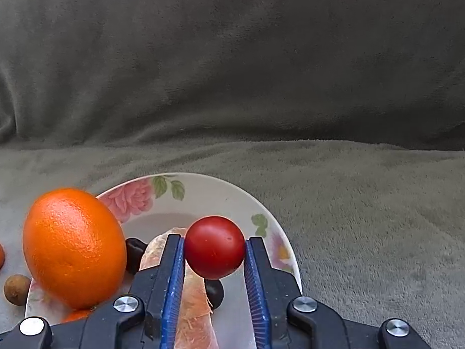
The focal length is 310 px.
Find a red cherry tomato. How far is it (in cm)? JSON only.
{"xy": [215, 247], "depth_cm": 11.3}
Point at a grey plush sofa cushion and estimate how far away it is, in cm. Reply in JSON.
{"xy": [410, 212], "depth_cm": 17.7}
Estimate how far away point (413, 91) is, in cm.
19.4
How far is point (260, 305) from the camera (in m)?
0.080
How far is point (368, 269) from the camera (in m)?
0.164
